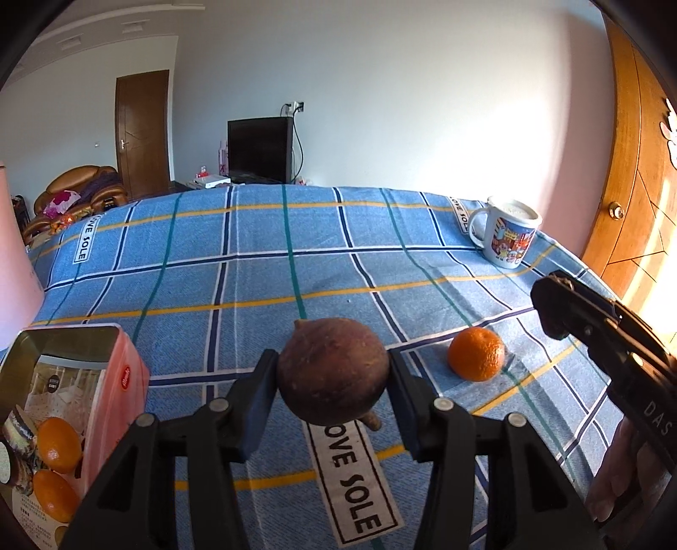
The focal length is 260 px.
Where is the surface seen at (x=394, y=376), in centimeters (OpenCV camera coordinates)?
(2.5, 3.5, 9.7)

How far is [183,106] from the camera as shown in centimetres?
244.3

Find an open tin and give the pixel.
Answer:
(76, 402)

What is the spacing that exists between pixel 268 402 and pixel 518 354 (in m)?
0.230

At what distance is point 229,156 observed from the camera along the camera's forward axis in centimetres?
176.8

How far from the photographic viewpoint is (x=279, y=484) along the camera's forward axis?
0.360 feet

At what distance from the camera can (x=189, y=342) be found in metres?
0.184

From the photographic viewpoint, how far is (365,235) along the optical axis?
1.126 ft

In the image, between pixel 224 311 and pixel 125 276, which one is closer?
pixel 224 311

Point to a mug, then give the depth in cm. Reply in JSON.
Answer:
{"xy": [508, 237], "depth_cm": 31.8}

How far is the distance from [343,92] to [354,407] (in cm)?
153.4

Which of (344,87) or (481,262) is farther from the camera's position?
(344,87)

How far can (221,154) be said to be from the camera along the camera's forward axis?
1951 mm

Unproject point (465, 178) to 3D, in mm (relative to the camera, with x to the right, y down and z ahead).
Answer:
(591, -489, 950)

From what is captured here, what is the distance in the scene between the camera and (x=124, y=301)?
210mm

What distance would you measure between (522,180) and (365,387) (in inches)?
44.76

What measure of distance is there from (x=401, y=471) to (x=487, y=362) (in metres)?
0.099

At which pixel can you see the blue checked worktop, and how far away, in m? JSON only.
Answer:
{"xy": [254, 271], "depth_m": 0.272}

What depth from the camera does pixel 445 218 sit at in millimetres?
393

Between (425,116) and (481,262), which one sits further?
(425,116)

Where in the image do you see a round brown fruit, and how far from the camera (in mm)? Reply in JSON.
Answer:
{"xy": [333, 371], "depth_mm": 89}
